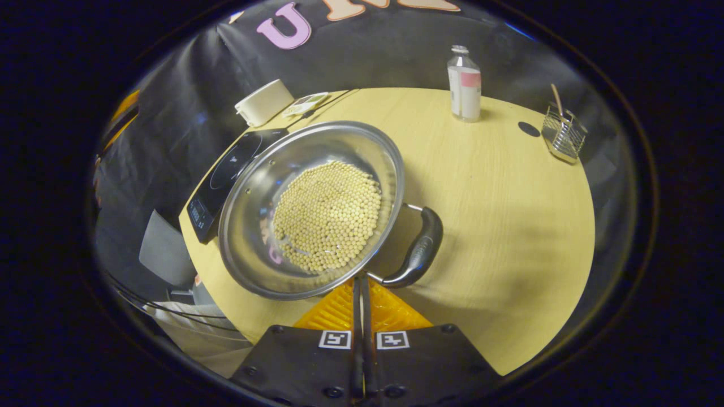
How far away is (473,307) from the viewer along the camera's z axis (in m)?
0.146

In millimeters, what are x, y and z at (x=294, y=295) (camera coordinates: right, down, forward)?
(-60, 88, 136)

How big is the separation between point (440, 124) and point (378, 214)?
0.848 feet

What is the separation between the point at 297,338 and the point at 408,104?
19.57 inches

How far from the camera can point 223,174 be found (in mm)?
342

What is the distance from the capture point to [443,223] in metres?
0.211

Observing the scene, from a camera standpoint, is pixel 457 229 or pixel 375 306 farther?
pixel 457 229

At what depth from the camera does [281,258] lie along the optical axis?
0.225m

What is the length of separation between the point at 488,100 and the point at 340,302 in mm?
558

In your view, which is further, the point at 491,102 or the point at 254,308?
the point at 491,102

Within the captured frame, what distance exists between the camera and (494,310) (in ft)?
0.435

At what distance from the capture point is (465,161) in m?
0.244

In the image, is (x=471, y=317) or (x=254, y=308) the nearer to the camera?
(x=471, y=317)

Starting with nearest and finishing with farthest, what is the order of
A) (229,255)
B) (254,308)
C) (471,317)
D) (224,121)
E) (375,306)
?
(375,306), (471,317), (229,255), (254,308), (224,121)

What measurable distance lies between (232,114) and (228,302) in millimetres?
838

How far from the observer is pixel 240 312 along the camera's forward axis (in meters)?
0.212

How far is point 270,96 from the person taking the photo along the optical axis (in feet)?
1.693

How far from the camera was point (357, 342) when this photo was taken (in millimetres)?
66

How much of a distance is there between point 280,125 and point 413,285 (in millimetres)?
628

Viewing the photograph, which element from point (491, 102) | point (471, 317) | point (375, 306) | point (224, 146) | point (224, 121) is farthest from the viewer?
point (224, 146)

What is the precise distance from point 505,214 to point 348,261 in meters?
0.216

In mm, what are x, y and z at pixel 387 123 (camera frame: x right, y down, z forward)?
(55, -208, 351)

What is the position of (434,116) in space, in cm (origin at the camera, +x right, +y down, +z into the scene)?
(15.6, -22.5, 32.1)
